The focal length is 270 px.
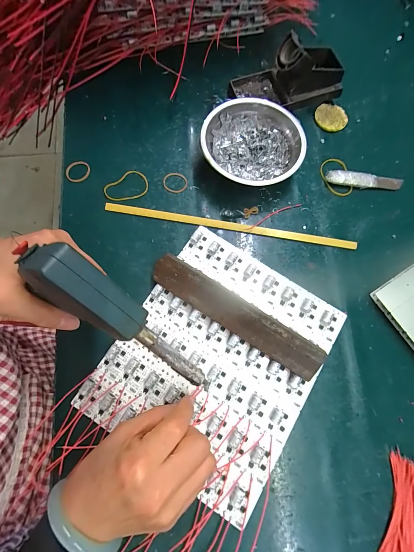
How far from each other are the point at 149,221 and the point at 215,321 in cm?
14.9

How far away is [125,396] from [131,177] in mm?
262

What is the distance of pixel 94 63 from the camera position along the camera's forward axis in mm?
396

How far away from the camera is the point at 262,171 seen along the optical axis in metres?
0.351

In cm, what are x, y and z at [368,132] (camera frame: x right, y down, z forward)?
(23.3, -20.6, 38.2)

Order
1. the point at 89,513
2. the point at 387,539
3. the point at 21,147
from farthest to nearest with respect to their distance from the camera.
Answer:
the point at 21,147
the point at 387,539
the point at 89,513

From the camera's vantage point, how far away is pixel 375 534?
259mm

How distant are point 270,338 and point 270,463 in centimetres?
12.2

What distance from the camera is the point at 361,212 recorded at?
349 mm

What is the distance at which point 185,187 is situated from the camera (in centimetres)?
34.6

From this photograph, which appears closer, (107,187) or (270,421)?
(270,421)

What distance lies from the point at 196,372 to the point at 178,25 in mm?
475

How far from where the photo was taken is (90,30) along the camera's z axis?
14.39 inches

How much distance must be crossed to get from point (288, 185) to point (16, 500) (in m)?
0.470

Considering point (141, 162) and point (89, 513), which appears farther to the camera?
point (141, 162)

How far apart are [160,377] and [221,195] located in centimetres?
23.2

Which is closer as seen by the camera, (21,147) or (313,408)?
(313,408)

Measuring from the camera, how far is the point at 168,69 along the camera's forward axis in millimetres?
387

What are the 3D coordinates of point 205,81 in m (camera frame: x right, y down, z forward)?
(-0.002, -0.296, 0.402)

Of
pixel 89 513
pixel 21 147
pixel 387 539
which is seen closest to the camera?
pixel 89 513

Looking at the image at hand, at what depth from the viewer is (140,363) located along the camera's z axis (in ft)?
0.931

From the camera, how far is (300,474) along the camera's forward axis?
267 millimetres

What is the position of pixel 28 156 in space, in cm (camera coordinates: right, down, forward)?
(-78.2, -52.4, 116.2)
